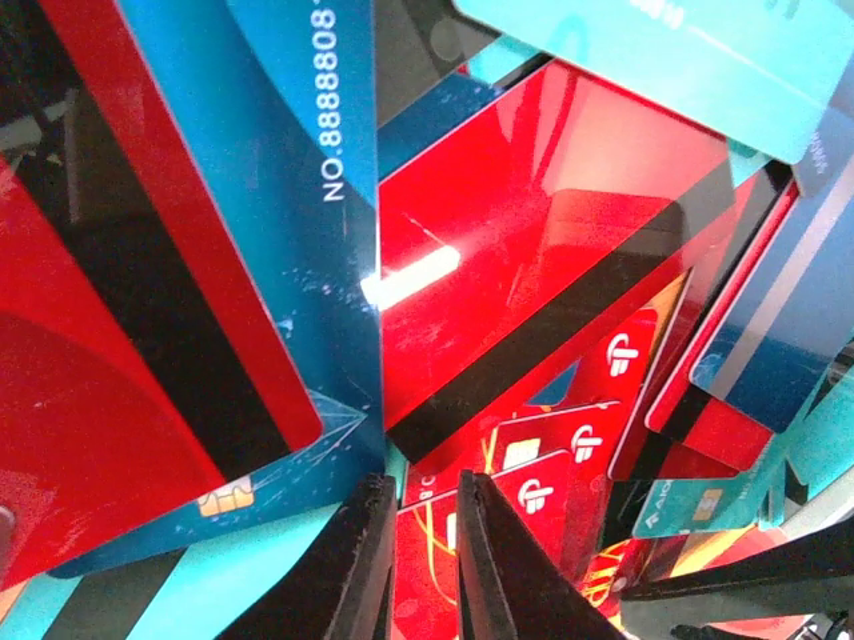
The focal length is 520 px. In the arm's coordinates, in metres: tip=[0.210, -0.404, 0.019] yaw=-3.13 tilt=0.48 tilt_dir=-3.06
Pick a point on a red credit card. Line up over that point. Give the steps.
Red credit card: pixel (686, 414)
Where the gripper would land: (412, 480)
Offset right in the image ≈ 0.074 m
Offset up in the image ≈ -0.005 m (measured parallel to the ground, though from here the point appears above the landing spot)
Image right, in the arm's axes = (cos(yaw), sin(yaw)) = (cos(-3.13), sin(-3.13)) = (-1.000, -0.012)
Image up, in the arm's axes = (-sin(yaw), cos(yaw)) = (0.012, -1.000)
Move = offset right × image right + offset up × image up = 0.074 × (-1.000, -0.012) + (-0.005) × (0.012, -1.000) = (-0.074, 0.004) m
New position = tip + move = (0.210, -0.404) + (-0.074, 0.004) = (0.136, -0.400) m
Distance to move = √((-0.074)² + 0.004²) = 0.074 m
Lined up before the move (within 0.02 m)? 0.074 ≥ 0.02, so no
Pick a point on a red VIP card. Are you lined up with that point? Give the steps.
Red VIP card: pixel (553, 219)
Where the gripper would land: (412, 480)
Offset right in the image ≈ 0.027 m
Offset up in the image ≈ 0.049 m
Image right, in the arm's axes = (cos(yaw), sin(yaw)) = (cos(-3.13), sin(-3.13)) = (-1.000, -0.012)
Image up, in the arm's axes = (-sin(yaw), cos(yaw)) = (0.012, -1.000)
Move = offset right × image right + offset up × image up = 0.027 × (-1.000, -0.012) + 0.049 × (0.012, -1.000) = (-0.026, -0.049) m
New position = tip + move = (0.210, -0.404) + (-0.026, -0.049) = (0.184, -0.453) m
Distance to move = √((-0.026)² + (-0.049)²) = 0.055 m
Lined up (within 0.02 m)? 0.055 ≥ 0.02, so no
